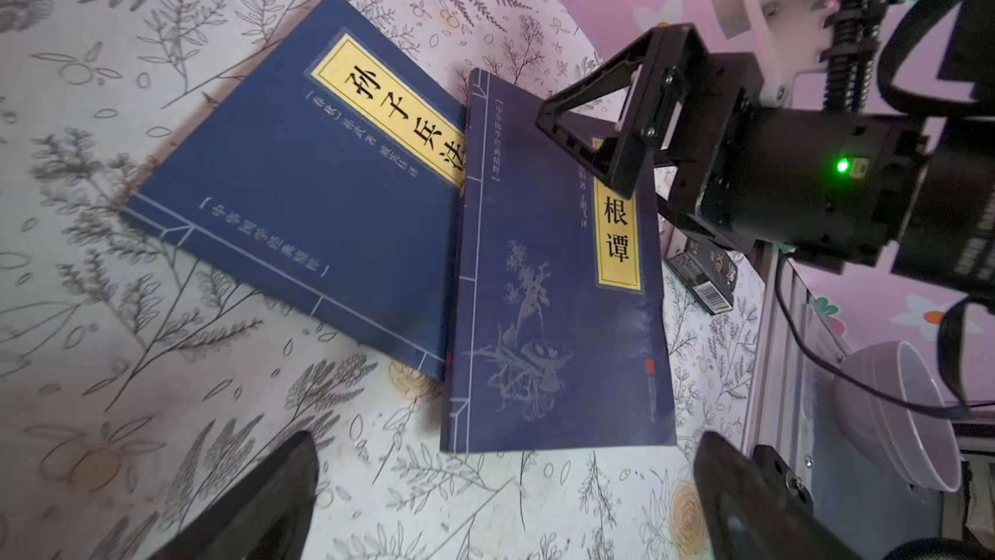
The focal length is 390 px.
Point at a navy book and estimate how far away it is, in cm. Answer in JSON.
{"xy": [306, 191], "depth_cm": 16.1}
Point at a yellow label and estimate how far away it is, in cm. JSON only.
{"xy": [356, 77], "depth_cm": 18.8}
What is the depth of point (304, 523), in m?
0.086
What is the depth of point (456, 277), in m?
0.182
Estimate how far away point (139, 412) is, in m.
0.122
